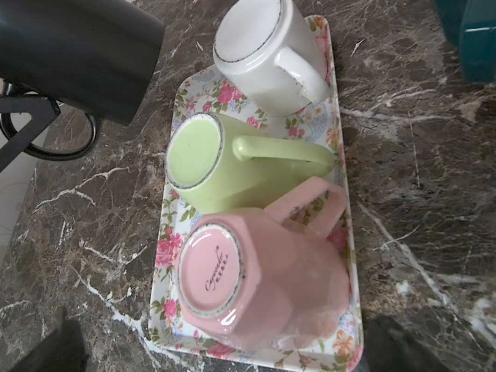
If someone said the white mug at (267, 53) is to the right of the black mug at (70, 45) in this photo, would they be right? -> yes
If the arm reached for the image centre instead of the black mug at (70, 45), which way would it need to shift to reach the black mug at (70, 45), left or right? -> left
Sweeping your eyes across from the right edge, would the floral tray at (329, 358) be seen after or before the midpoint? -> before
